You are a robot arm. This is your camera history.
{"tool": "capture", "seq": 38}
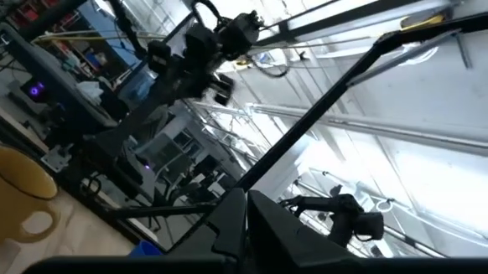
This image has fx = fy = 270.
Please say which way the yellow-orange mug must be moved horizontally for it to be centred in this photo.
right

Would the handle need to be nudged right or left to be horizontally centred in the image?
right

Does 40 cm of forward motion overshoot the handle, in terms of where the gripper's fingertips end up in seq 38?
yes

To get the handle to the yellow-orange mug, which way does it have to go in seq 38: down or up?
up

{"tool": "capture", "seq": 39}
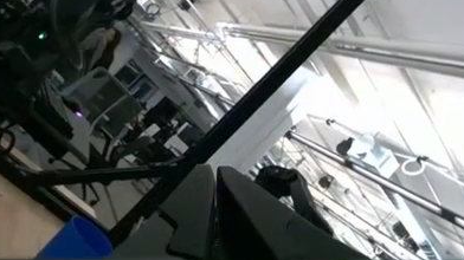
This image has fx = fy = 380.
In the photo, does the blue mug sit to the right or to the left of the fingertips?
left

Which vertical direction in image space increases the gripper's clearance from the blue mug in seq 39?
up

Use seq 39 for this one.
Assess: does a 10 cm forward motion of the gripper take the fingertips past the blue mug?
no

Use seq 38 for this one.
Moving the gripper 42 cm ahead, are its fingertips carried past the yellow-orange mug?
yes

